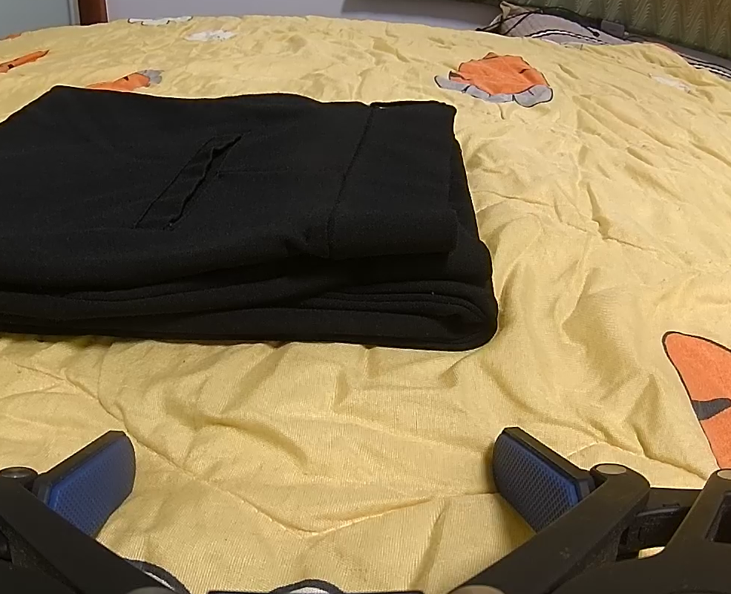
Could you tell me how far apart the spot at <651, 457> and the spot at <601, 310> really are?
Options: 12.4 cm | 6.4 cm | 24.0 cm
Answer:
6.4 cm
I'd like to know the distance between the spot at <224, 214> and the spot at <403, 353>.
Options: 4.7 cm | 7.5 cm | 11.8 cm
Answer:
7.5 cm
How far are the spot at <131, 506> and the spot at <470, 566> from each other?
Options: 8.1 cm | 17.7 cm
Answer:
8.1 cm
Is the spot at <142, 396> at less than 30 cm from the camera?
Options: Yes | No
Answer:
Yes
I'd like to know how much farther the spot at <403, 353> is than the spot at <470, 566> from where the camera is.
Options: 3.5 cm | 6.0 cm
Answer:
6.0 cm
Depth of the spot at <224, 214> from the viewer?
Options: 18.0 cm | 10.6 cm
Answer:
18.0 cm
Depth reading at the spot at <651, 457>?
Options: 8.5 cm | 13.4 cm
Answer:
13.4 cm
